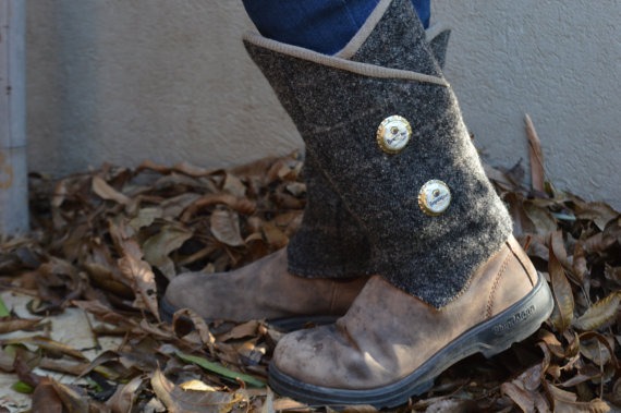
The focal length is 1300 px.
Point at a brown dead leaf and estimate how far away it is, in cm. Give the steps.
Location: (135, 269)
Edges: (112, 221), (158, 319)
Size in pixels = √((158 - 112)² + (319 - 221)²) = 108 px
Actual size ≈ 10.5 cm
Distance from the camera = focal length × actual size / size in pixels = 1300 × 10.5 / 108 = 126.4 cm
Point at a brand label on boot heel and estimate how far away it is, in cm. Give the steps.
Location: (514, 319)
Edges: (494, 331), (534, 307)
Size in pixels = √((534 - 494)² + (331 - 307)²) = 47 px
Actual size ≈ 4.0 cm
Distance from the camera = focal length × actual size / size in pixels = 1300 × 4.0 / 47 = 110.6 cm
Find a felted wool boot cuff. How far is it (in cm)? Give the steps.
Location: (332, 219)
Edges: (306, 276), (437, 23)
Size in pixels = √((437 - 306)² + (276 - 23)²) = 285 px
Actual size ≈ 25.7 cm
Distance from the camera = focal length × actual size / size in pixels = 1300 × 25.7 / 285 = 117.2 cm
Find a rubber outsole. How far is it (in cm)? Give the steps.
Location: (275, 322)
Edges: (159, 311), (333, 322)
Size in pixels = √((333 - 159)² + (322 - 311)²) = 174 px
Actual size ≈ 16.3 cm
Distance from the camera = focal length × actual size / size in pixels = 1300 × 16.3 / 174 = 121.8 cm
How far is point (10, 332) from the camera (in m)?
1.218
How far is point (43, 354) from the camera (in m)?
1.176
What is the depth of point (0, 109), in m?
1.384
